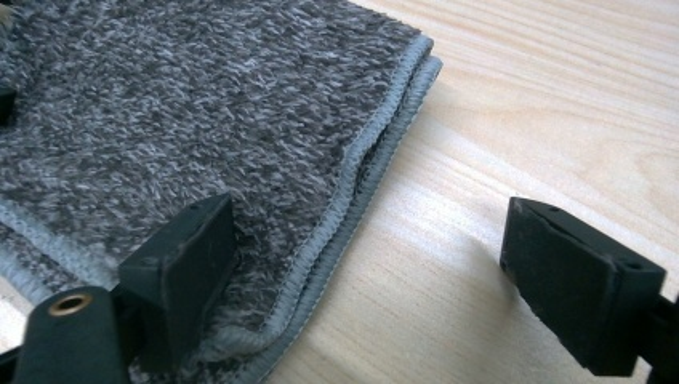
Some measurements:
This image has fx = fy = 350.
**From this vantage point, how far off is point (526, 338) in centimetres?**
9.5

**Need to know the nearer one: point (466, 180) or point (141, 199).**
point (141, 199)

**How far back from the lens is the towel at (199, 103) in centimetres?**
9.9

